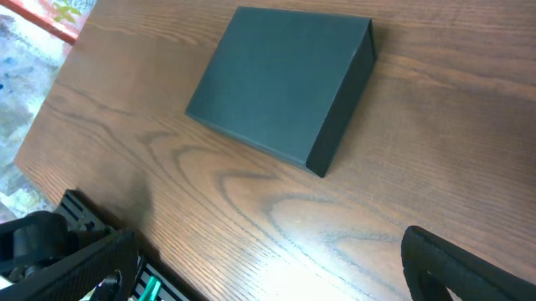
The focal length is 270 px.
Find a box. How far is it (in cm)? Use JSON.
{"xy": [283, 82], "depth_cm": 32.9}
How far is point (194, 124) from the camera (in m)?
0.491
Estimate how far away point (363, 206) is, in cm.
32.9
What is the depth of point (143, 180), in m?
0.513
